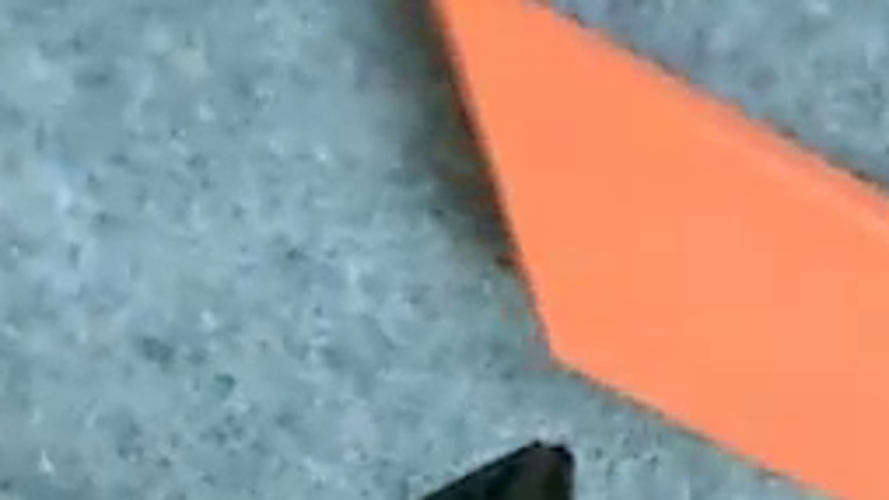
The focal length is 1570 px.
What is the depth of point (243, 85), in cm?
13.0
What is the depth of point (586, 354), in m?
0.130
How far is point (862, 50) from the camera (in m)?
0.129
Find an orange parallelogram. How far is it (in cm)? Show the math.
Position in the image: (715, 274)
Edges: (650, 408), (794, 147)
Size in the image = √((794 - 650)² + (408 - 147)²) = 298 px
Actual size ≈ 2.5 cm
Depth = focal length × actual size / size in the image = 1570 × 2.5 / 298 = 13.2 cm
